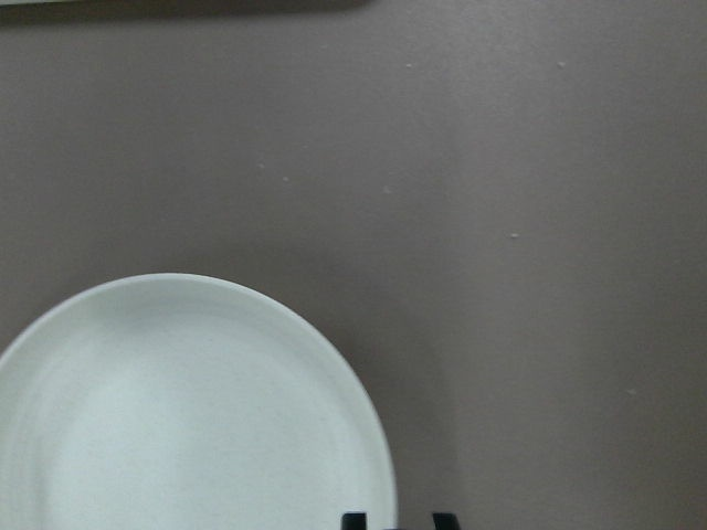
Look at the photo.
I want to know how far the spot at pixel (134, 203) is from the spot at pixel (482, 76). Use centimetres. The distance is about 19.4 cm.
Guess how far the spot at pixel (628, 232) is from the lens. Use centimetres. The depth is 25.2 cm.
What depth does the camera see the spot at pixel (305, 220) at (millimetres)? Roughly 263 mm from the viewpoint.
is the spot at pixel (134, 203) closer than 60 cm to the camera yes
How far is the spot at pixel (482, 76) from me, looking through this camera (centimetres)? It's roughly 26.6 cm from the lens.
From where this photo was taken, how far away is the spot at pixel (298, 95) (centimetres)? 27.0 cm.
